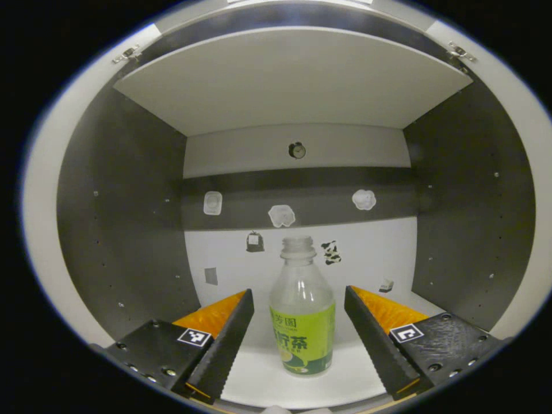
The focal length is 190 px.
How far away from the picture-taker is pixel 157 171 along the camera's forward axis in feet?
0.834

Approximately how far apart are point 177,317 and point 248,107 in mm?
427

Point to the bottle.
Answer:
[302,322]

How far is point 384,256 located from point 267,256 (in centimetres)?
22.9

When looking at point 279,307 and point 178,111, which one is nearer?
point 279,307

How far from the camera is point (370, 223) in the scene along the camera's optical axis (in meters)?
0.307

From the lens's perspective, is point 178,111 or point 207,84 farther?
point 178,111

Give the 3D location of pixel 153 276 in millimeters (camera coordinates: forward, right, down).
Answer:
(215, -192, 117)

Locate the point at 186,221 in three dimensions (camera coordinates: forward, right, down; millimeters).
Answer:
(329, -176, 30)

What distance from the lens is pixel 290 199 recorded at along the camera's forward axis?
31.8cm

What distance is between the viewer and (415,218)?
11.78 inches

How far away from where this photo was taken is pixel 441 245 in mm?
216

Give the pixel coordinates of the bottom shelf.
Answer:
(254, 379)

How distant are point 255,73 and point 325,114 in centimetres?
16.6

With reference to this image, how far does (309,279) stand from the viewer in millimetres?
144

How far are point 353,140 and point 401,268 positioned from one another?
0.316 metres

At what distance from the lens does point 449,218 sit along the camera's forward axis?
7.78 inches

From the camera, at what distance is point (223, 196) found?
32.6 centimetres

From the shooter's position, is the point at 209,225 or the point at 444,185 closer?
the point at 444,185
